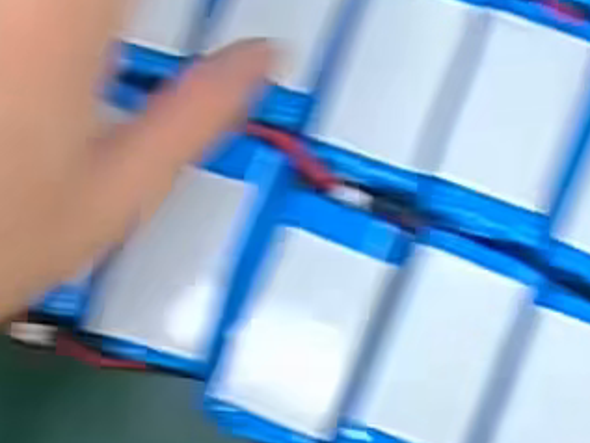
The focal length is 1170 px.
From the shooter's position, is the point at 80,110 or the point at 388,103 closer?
the point at 80,110

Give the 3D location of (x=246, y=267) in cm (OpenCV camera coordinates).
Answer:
(-1.3, 1.3, 32.0)

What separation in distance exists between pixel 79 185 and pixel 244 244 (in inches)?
3.04

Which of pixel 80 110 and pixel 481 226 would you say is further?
pixel 481 226

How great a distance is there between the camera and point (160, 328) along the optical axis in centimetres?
31.7

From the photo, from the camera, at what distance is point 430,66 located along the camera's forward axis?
12.85 inches

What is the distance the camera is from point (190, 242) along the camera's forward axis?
32.1 centimetres

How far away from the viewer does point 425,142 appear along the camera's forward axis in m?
0.323

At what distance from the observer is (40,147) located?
0.785 feet

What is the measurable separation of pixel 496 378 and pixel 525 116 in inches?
2.85

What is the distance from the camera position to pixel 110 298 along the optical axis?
0.317 metres

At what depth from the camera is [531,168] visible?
1.048 ft

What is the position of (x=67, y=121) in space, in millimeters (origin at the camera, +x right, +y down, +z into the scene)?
(-47, -21, 245)

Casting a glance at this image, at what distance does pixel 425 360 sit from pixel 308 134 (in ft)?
0.230

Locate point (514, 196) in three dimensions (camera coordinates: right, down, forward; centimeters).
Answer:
(6.0, -0.7, 31.8)

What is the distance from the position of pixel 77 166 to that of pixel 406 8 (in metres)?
0.122

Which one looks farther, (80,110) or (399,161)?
(399,161)

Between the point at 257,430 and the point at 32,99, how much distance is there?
0.116m

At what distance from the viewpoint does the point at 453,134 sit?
323 millimetres

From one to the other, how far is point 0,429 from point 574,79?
0.191m

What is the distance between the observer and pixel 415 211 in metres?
0.323
